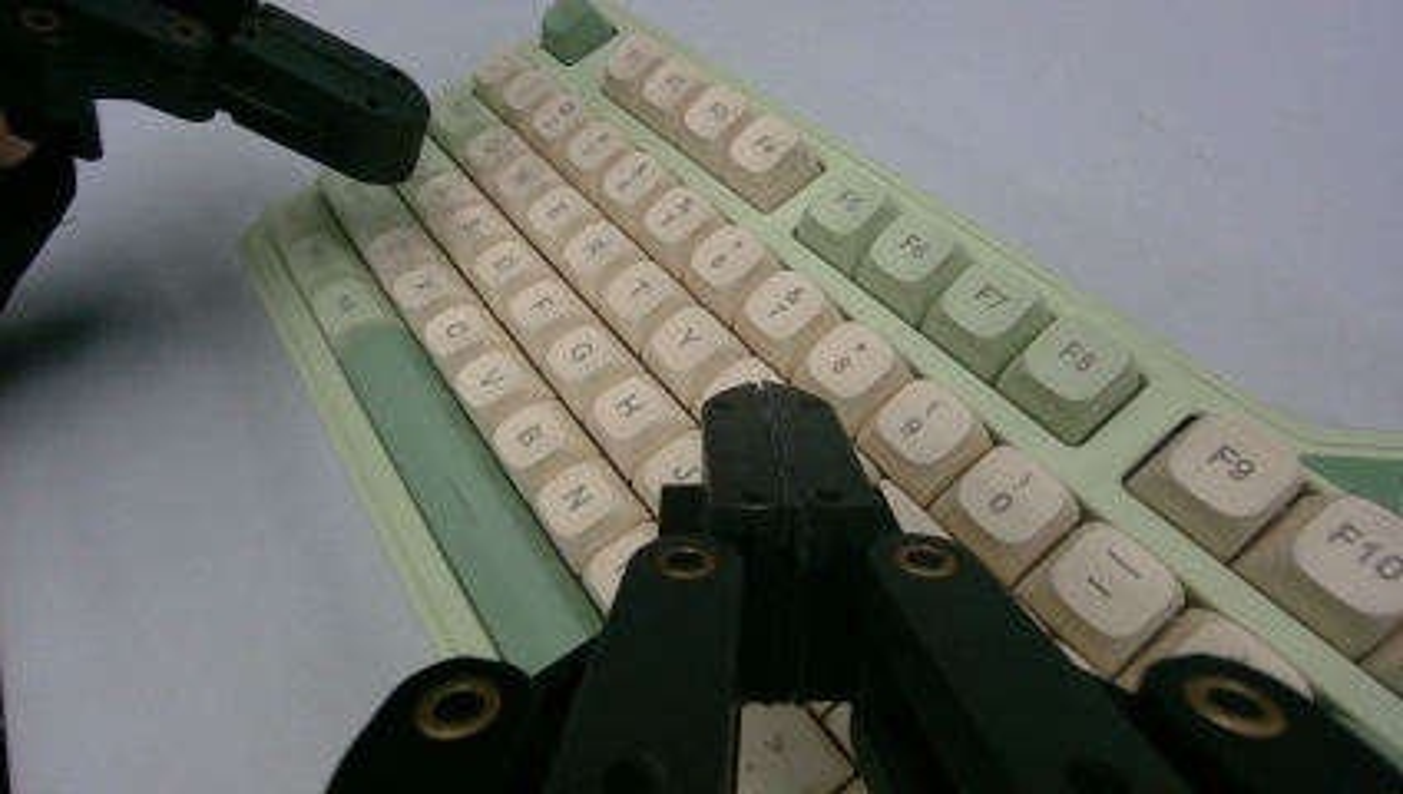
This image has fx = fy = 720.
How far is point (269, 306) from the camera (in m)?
0.20
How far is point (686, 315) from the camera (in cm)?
15.5
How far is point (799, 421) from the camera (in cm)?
9.3
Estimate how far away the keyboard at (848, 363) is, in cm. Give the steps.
Actual size: about 22.7 cm
Edge pixels: (269, 308), (1254, 402)
Size in pixels = sqrt((1254 - 269)^2 + (402 - 308)^2) = 989 px
Distance = focal length * actual size / size in pixels = 720 * 22.7 / 989 = 16.5 cm
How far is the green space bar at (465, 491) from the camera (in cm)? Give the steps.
Actual size: about 1.7 cm
Edge pixels: (426, 516), (499, 470)
Size in pixels = sqrt((499 - 426)^2 + (516 - 470)^2) = 86 px
Distance = focal length * actual size / size in pixels = 720 * 1.7 / 86 = 14.2 cm
